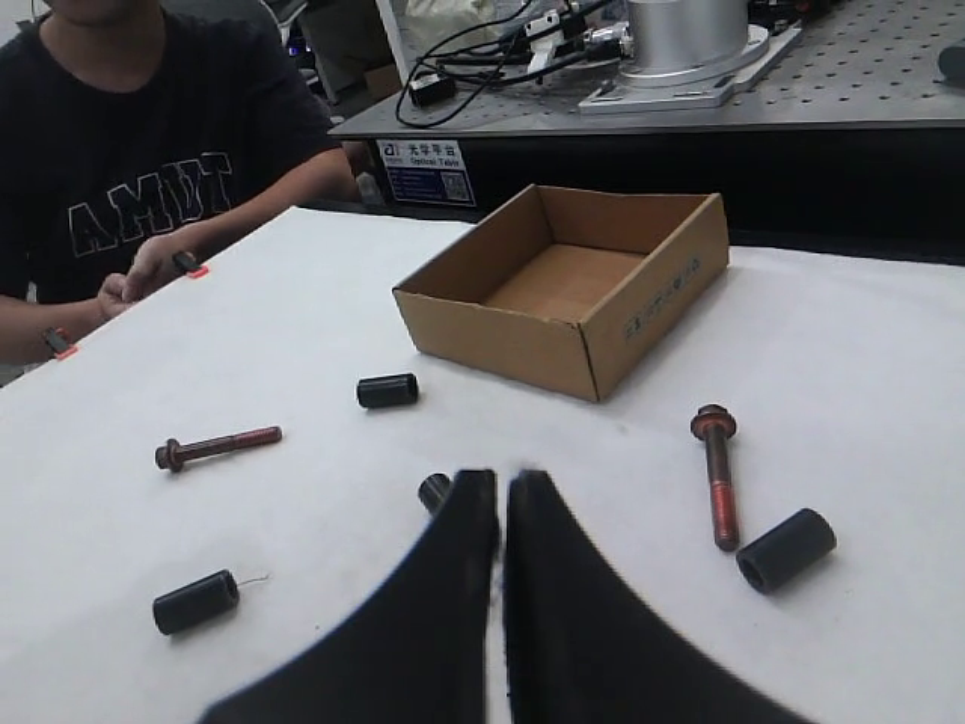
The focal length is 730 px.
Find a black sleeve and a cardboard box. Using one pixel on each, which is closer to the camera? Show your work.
Black sleeve: pixel (290, 124), depth ≈ 88.8 cm
Cardboard box: pixel (561, 290), depth ≈ 48.6 cm
Compare the depths: 48.6 < 88.8
Closer: cardboard box
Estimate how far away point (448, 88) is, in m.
0.743
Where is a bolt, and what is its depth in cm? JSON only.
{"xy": [715, 426], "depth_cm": 33.7}
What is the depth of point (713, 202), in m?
0.428
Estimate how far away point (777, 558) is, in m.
0.274
